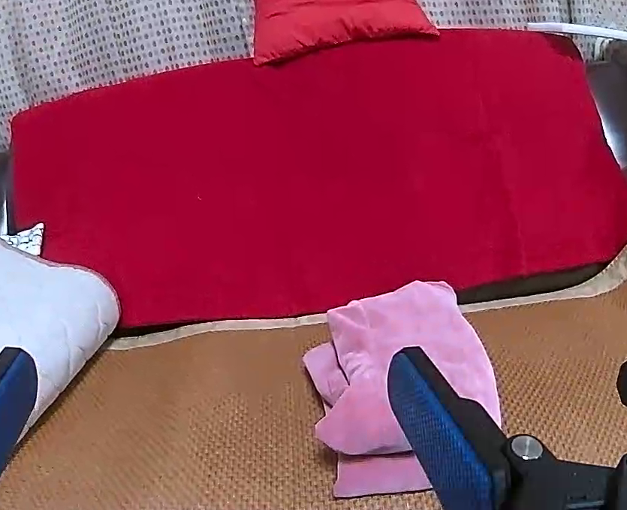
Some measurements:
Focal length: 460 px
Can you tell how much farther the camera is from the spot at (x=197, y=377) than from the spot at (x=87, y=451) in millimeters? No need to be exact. 156 mm
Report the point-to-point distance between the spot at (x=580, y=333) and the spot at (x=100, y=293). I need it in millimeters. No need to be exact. 853 mm
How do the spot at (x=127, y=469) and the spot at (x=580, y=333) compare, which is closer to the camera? the spot at (x=127, y=469)
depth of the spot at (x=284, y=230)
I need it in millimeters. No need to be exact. 879 mm
